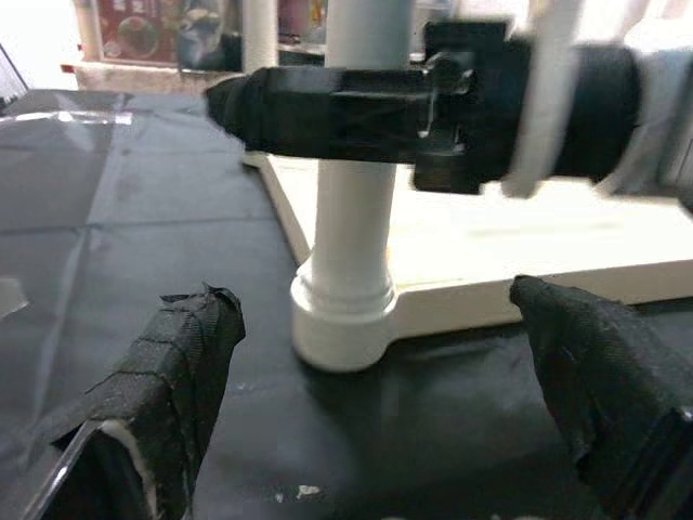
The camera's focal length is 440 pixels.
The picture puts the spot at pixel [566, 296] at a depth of 9 cm.
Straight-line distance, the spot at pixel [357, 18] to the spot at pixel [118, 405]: 12 cm.
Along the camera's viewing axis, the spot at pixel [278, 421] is 19 cm out.
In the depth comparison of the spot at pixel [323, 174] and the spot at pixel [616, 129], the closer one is the spot at pixel [616, 129].
